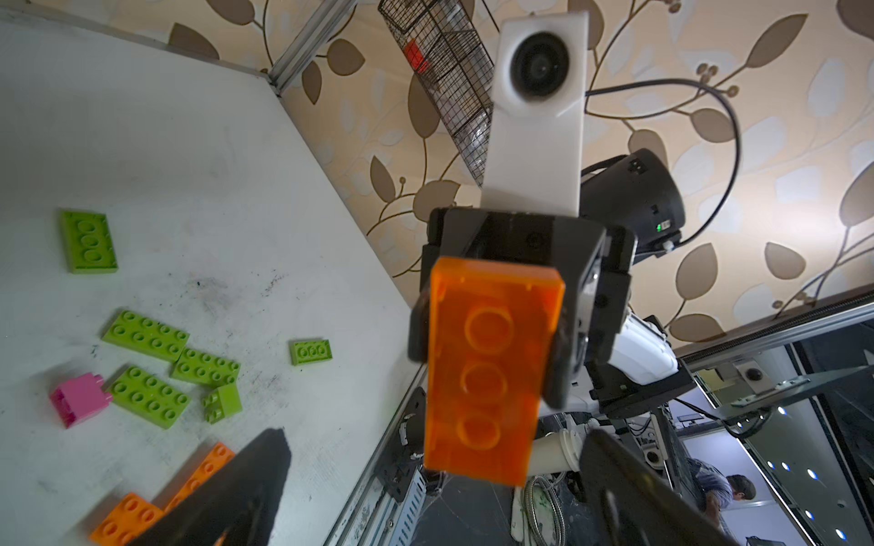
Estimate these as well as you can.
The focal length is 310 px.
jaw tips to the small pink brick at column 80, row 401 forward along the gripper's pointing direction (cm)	11.6
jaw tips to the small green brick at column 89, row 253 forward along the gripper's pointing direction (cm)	22.0
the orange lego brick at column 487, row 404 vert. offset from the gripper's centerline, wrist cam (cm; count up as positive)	+2.0
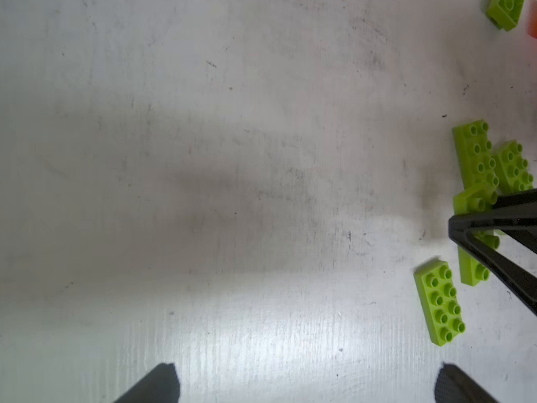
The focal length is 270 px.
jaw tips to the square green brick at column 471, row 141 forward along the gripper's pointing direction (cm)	18.8
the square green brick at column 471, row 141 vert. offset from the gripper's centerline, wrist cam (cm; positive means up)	+4.4
